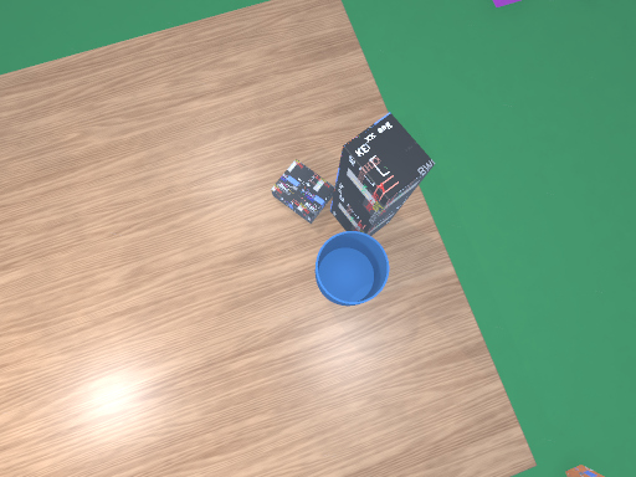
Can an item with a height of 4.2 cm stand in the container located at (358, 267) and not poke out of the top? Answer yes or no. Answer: yes
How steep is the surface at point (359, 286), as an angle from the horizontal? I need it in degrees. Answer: 0
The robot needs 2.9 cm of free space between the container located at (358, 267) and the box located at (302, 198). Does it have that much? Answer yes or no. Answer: yes
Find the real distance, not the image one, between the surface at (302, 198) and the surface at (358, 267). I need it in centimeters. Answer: 13.6
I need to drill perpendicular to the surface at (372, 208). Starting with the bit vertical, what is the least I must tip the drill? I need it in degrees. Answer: 90
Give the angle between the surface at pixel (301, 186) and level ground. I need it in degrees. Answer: 0
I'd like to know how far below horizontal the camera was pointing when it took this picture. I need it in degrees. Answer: 78
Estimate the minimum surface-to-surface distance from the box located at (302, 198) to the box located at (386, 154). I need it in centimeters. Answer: 1.1
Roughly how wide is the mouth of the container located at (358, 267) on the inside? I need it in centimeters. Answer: 9.1
